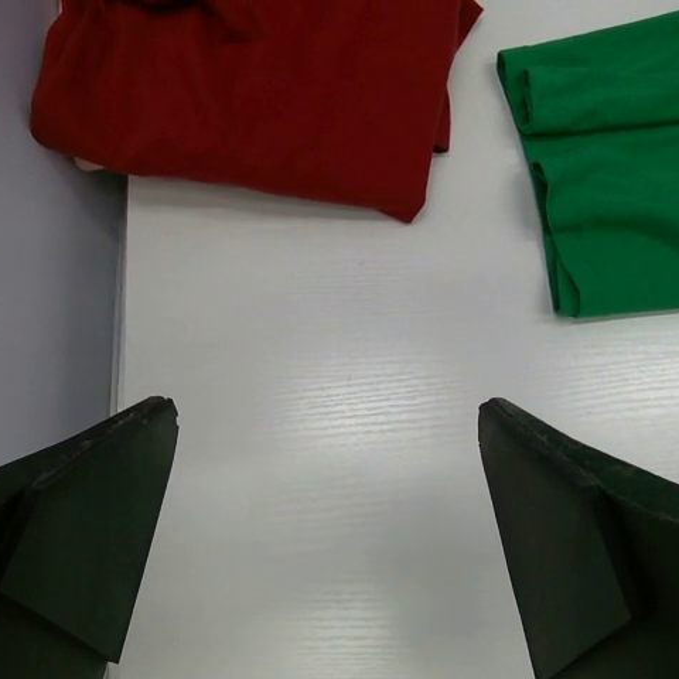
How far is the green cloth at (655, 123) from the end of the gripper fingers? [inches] 12.4 inches.
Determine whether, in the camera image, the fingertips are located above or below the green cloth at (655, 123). Below.
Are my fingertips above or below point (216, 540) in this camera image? Above.
